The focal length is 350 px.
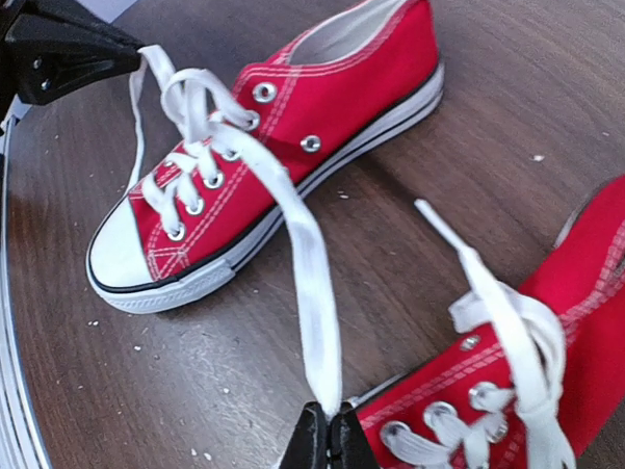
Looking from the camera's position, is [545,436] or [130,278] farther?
[130,278]

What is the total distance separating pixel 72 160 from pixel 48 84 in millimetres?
180

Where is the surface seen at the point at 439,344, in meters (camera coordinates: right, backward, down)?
(0.059, -0.152, 0.051)

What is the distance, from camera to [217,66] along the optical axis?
277 millimetres

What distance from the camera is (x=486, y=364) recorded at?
0.10 m

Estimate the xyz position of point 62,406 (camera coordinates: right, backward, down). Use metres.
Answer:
(-0.198, -0.208, 0.136)

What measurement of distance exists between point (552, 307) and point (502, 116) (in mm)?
132

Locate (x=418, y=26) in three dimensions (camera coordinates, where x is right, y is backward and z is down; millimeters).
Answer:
(54, -153, -106)

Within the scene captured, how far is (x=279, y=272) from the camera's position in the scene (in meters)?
0.19

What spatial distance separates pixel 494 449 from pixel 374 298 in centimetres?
9.1

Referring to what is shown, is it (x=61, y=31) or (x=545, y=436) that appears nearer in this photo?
(x=545, y=436)

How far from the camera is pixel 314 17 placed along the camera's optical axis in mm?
263

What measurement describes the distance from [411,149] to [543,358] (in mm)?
137

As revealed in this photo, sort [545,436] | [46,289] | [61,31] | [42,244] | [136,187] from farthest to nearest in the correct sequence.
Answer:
[42,244] → [46,289] → [136,187] → [61,31] → [545,436]

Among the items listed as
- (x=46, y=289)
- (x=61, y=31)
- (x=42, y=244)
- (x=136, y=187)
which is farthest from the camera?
(x=42, y=244)

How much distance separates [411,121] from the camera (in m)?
0.19

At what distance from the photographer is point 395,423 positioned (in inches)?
4.06

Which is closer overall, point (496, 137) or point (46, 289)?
point (496, 137)

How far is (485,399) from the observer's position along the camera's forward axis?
94 millimetres

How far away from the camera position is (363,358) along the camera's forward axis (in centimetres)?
16.0

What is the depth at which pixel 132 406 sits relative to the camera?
0.19 metres

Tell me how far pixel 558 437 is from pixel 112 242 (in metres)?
0.23
